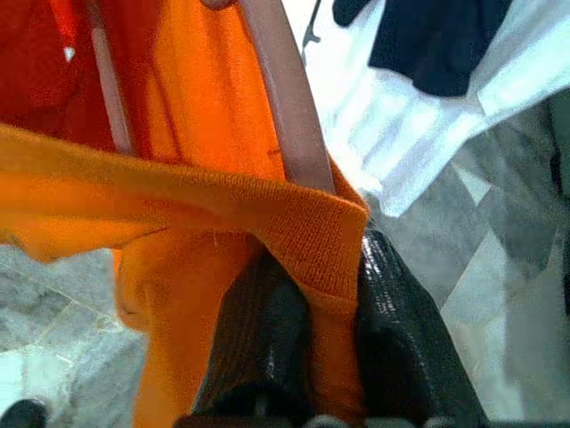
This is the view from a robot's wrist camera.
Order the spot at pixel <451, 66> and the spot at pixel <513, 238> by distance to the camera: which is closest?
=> spot at pixel <451, 66>
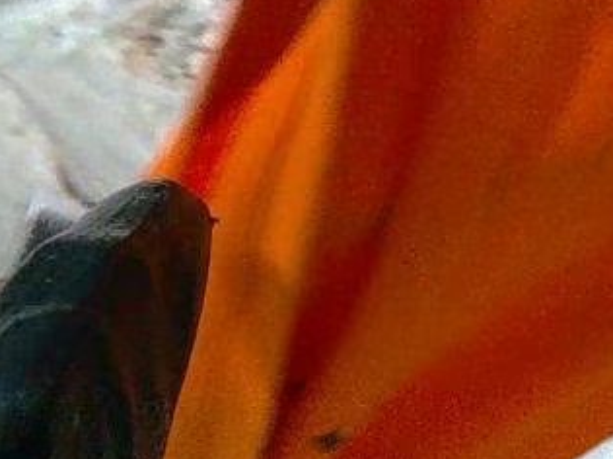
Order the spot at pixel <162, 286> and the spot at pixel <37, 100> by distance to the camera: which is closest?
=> spot at pixel <162, 286>
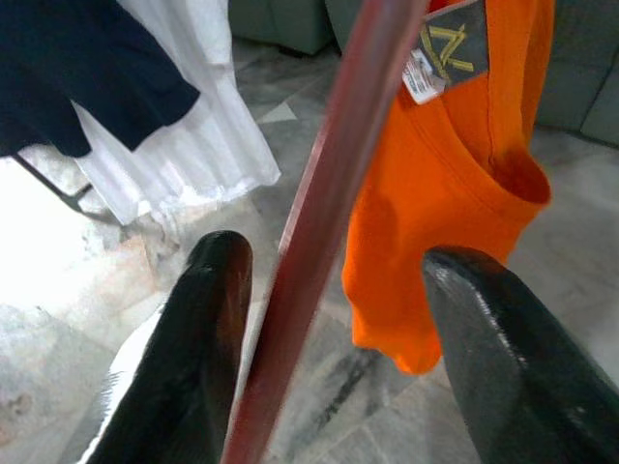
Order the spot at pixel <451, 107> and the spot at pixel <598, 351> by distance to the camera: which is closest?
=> spot at pixel <451, 107>
